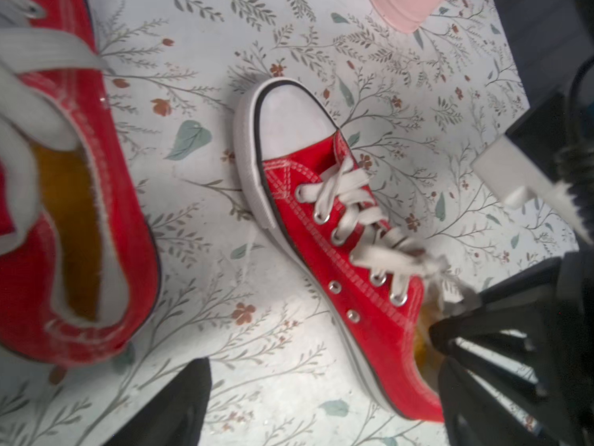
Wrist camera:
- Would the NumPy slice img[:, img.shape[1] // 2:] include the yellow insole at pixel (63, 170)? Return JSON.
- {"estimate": "no"}
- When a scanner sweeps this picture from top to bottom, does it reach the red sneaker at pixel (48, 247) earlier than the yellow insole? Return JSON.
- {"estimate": "no"}
